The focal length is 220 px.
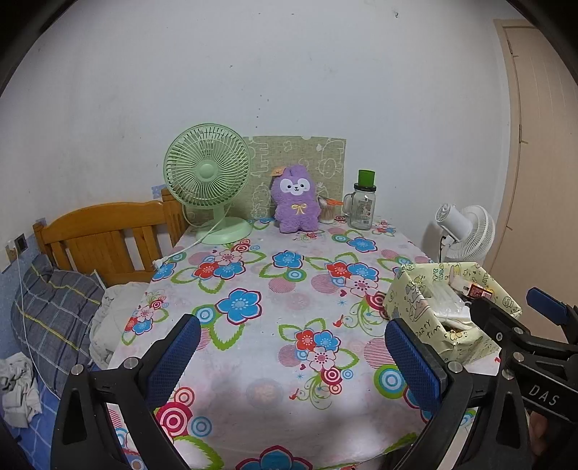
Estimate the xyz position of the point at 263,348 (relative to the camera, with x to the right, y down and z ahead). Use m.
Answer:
(-0.041, 0.141, 0.306)

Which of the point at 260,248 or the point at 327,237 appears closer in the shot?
the point at 260,248

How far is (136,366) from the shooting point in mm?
60

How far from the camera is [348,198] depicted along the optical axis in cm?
74.0

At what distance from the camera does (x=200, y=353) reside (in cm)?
28.8

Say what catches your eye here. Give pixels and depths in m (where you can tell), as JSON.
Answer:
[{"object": "flowered table", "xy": [289, 289], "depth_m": 0.432}, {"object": "purple plush toy", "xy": [295, 199], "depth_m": 0.644}, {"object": "green fan", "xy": [207, 170], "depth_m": 0.457}, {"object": "glass jar", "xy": [363, 208]}]

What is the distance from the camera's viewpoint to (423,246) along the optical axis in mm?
940

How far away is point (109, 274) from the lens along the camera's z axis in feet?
2.418

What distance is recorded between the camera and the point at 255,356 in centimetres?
29.2

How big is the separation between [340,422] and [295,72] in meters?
0.859

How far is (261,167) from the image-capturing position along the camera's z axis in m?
0.698

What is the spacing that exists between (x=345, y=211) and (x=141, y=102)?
2.766 ft

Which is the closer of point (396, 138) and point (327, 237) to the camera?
point (327, 237)

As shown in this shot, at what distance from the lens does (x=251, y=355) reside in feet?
0.962

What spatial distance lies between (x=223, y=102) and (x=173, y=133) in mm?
196

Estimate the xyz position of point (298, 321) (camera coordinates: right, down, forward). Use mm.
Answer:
(12, 114, 356)

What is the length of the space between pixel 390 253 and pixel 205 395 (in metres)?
0.529

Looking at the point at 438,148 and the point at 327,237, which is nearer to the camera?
the point at 327,237
